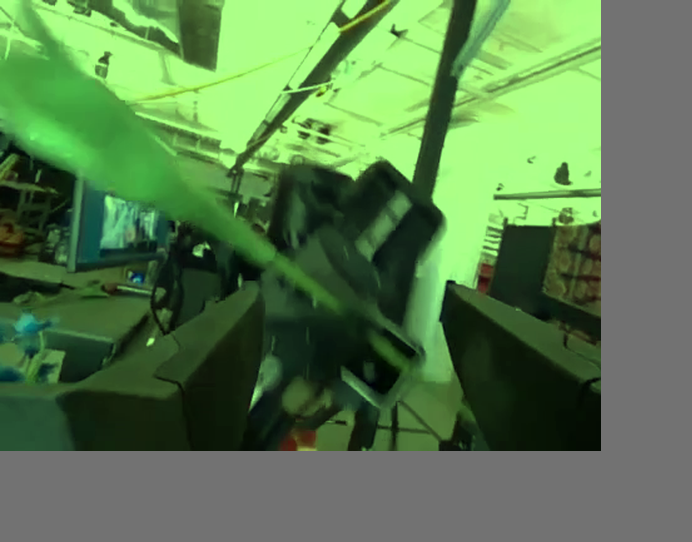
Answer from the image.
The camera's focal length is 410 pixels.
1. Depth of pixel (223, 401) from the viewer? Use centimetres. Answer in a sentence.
Looking through the camera, pixel (223, 401) is about 8 cm away.
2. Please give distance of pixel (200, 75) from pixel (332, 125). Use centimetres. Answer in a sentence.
Pixel (200, 75) and pixel (332, 125) are 173 cm apart.
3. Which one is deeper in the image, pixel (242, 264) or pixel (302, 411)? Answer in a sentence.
In terms of distance to the camera, between pixel (302, 411) and pixel (242, 264) the larger belongs to pixel (242, 264).
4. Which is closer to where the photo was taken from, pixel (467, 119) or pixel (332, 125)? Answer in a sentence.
Pixel (467, 119) and pixel (332, 125) differ in depth, and the closer of them is pixel (467, 119).
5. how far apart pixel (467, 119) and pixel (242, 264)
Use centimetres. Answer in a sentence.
The direct distance between pixel (467, 119) and pixel (242, 264) works out to 472 cm.
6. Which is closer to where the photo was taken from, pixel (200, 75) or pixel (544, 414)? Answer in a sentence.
Comparing pixel (200, 75) with pixel (544, 414), the nearer to the camera is pixel (544, 414).
